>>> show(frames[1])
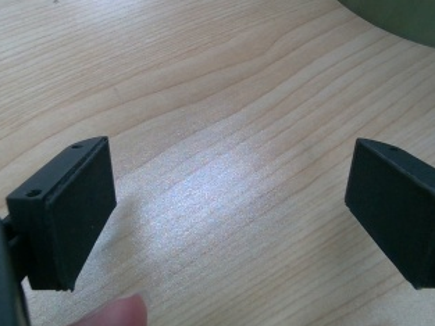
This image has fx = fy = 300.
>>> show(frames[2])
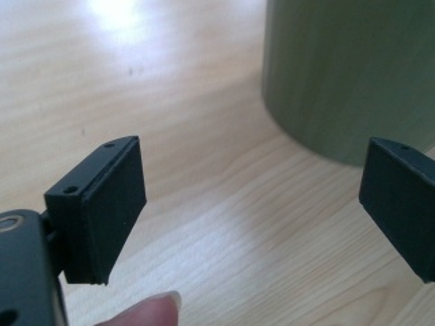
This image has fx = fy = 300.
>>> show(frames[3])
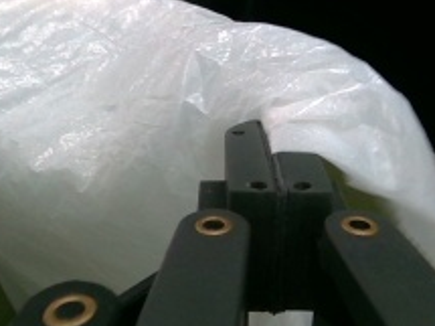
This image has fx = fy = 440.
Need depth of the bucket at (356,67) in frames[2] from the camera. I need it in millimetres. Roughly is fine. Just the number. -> 158
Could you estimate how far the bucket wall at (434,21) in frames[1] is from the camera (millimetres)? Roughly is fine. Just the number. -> 152
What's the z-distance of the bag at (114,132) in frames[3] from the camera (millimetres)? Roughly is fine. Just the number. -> 142
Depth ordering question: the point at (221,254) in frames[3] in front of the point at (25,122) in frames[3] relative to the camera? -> yep
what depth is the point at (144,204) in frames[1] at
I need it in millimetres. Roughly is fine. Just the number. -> 117
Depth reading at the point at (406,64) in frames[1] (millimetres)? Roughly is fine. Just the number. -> 158
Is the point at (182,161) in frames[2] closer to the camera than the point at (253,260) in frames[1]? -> nope
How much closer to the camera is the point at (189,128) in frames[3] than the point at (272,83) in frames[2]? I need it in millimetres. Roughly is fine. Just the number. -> 93
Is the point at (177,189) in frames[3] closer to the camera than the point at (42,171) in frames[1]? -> nope
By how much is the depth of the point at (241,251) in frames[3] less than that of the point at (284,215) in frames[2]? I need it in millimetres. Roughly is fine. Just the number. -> 131
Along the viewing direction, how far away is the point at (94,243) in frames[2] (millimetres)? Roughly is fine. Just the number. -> 75
